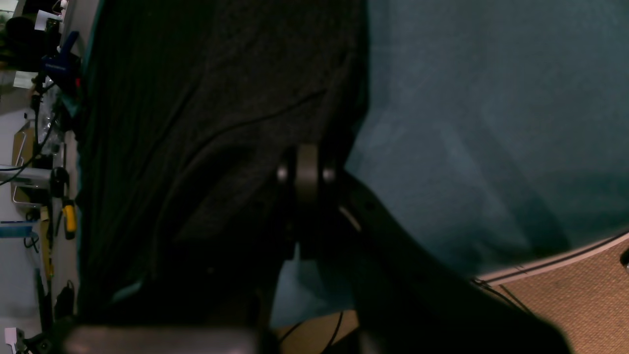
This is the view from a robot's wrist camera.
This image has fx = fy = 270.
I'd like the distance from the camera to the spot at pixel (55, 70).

559 millimetres, roughly.

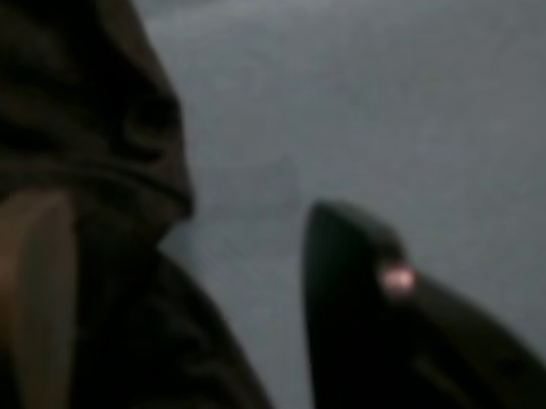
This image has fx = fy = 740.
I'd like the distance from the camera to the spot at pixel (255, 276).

182 millimetres, roughly.

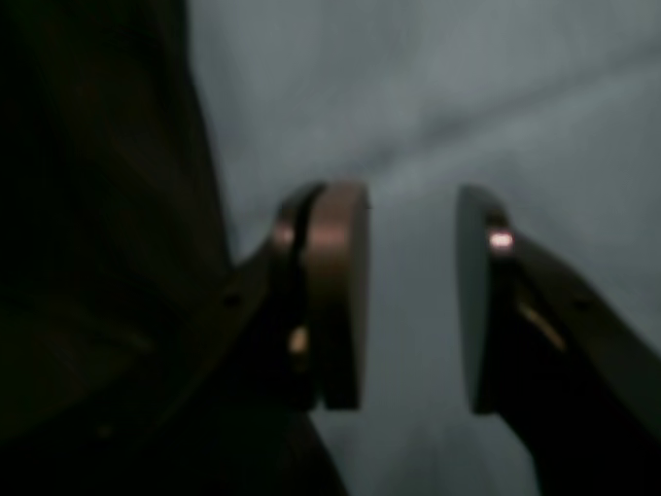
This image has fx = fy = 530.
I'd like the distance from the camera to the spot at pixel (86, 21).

222 millimetres, roughly.

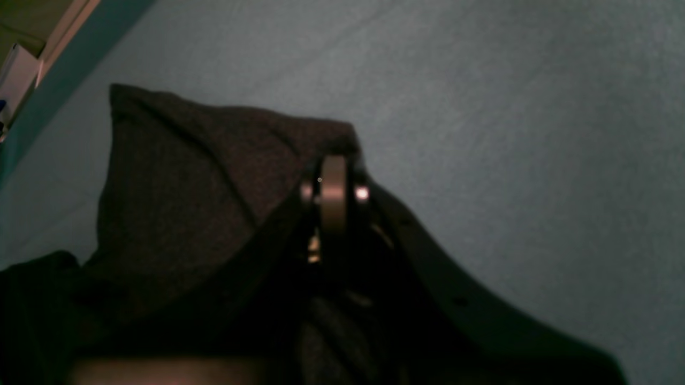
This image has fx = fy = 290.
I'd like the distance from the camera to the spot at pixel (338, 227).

94 millimetres, roughly.

